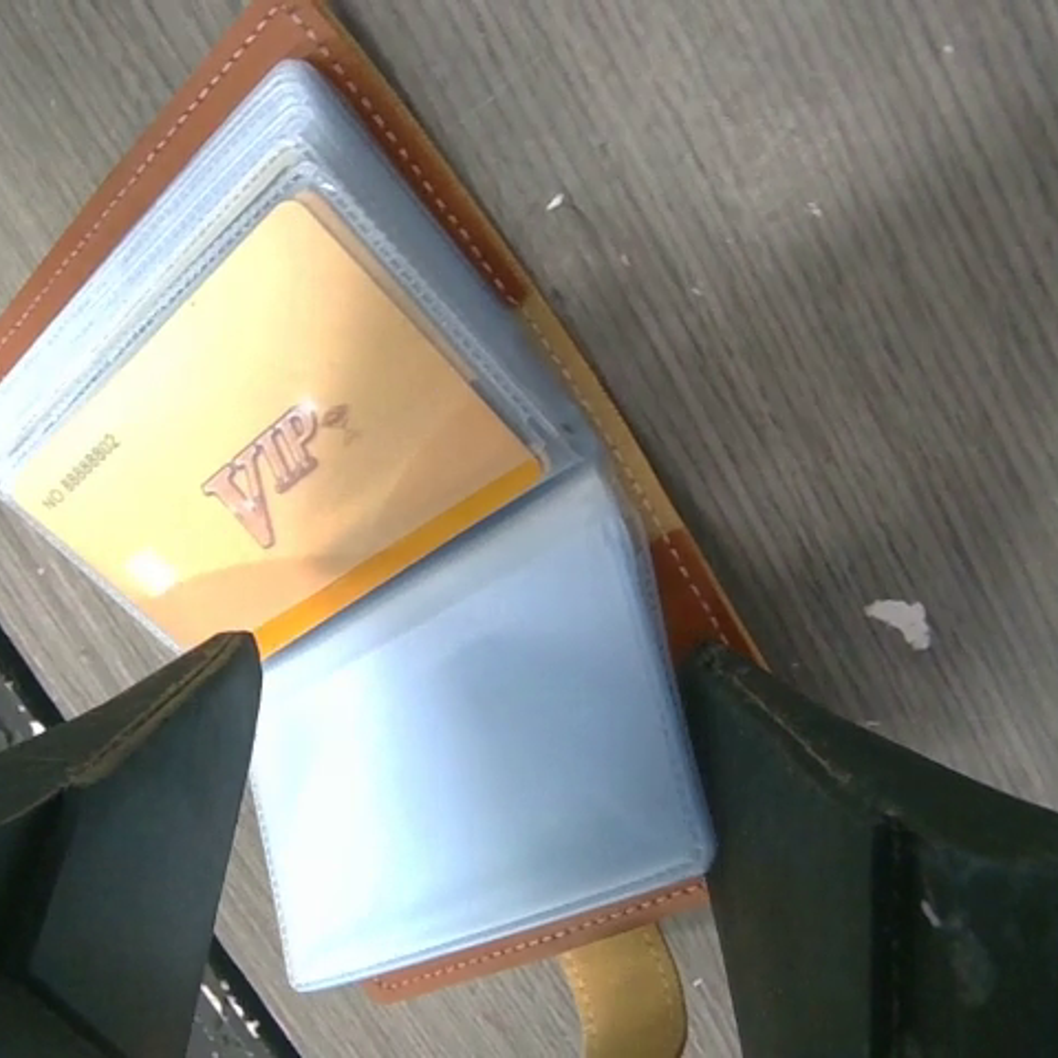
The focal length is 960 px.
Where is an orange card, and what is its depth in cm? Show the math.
Location: (287, 450)
Edges: (153, 335), (371, 590)
Span in pixels = √((371 − 153)² + (590 − 335)²) = 335 px
Physical span ≈ 5.3 cm
Depth = focal length × physical span / span in pixels = 960 × 5.3 / 335 = 15.2 cm
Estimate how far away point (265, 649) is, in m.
0.178
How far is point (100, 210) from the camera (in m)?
0.166
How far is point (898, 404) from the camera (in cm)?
13.5
